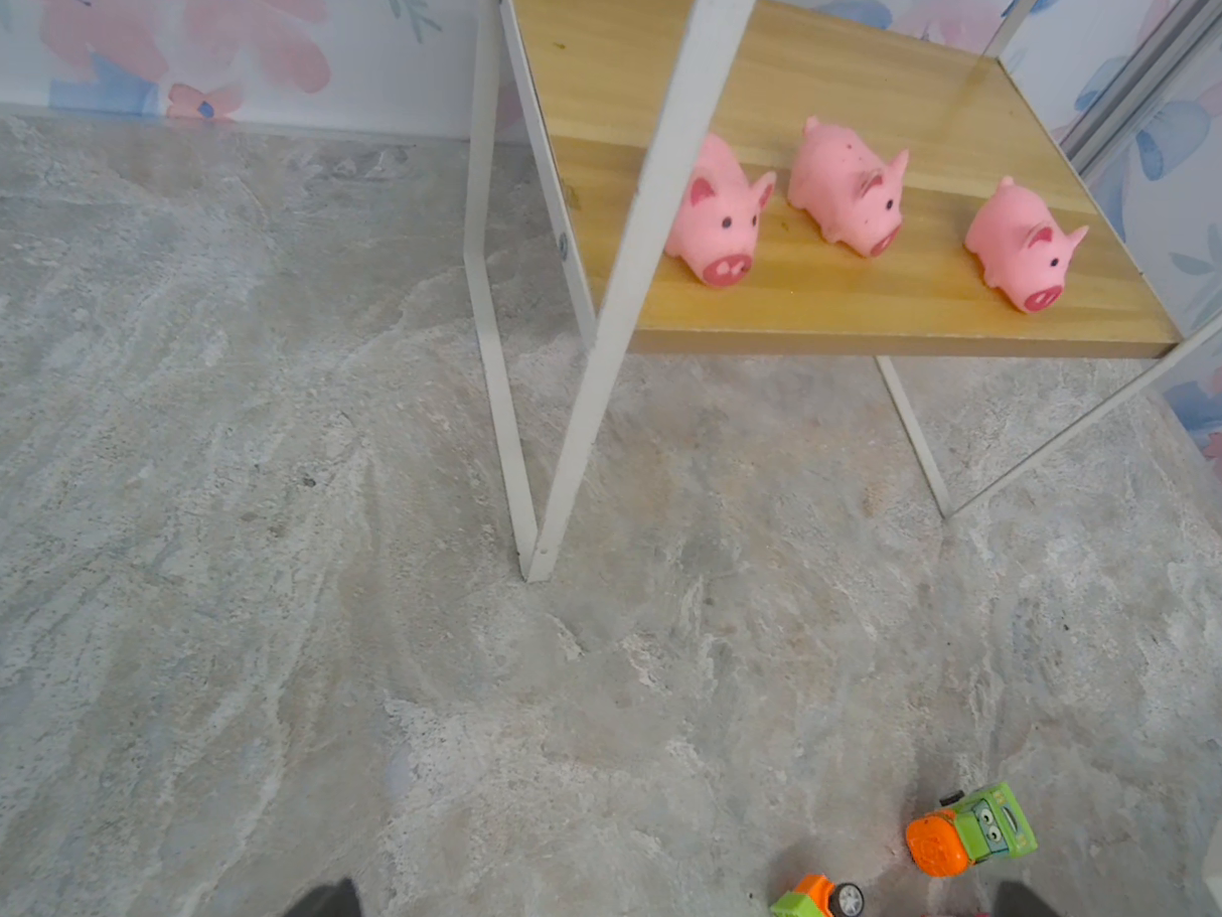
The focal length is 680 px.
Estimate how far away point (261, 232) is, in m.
0.367
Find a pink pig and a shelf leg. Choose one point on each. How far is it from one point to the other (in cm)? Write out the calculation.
Pink pig: pixel (843, 191), depth ≈ 24.0 cm
Shelf leg: pixel (722, 10), depth ≈ 13.0 cm
Difference in the image plane ≈ 5.5 cm
Depth difference = 24.0 - 13.0 = 11.0 cm
Distance = √(difference in the image plane² + depth difference²) = √(5.5² + 11.0²) = 12.3 cm
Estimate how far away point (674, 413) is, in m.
0.410
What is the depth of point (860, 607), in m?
0.393
